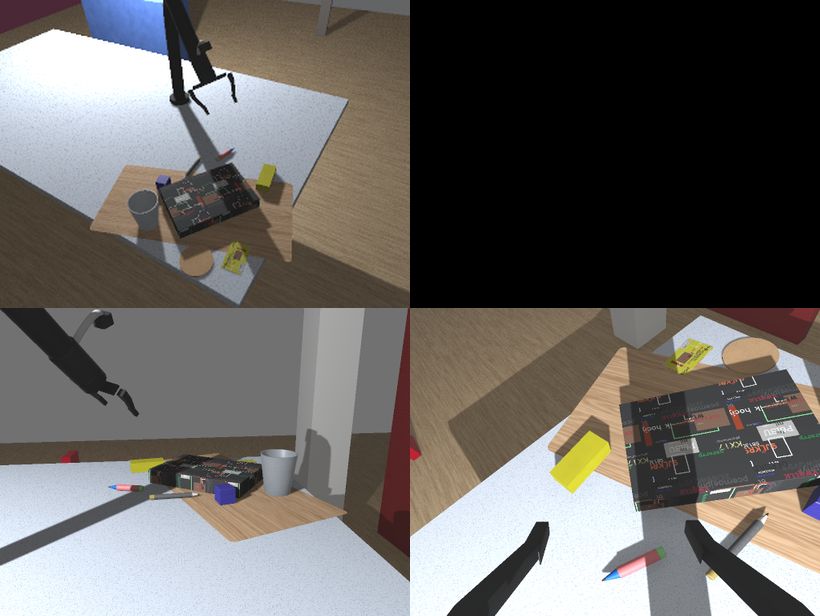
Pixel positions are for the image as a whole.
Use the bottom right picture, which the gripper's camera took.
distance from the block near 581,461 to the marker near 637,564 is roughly 17 cm
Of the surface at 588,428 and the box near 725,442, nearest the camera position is the box near 725,442.
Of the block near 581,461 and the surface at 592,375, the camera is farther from the surface at 592,375.
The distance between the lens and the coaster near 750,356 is 49 cm.
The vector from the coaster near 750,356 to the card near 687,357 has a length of 11 cm.
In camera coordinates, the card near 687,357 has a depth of 52 cm.
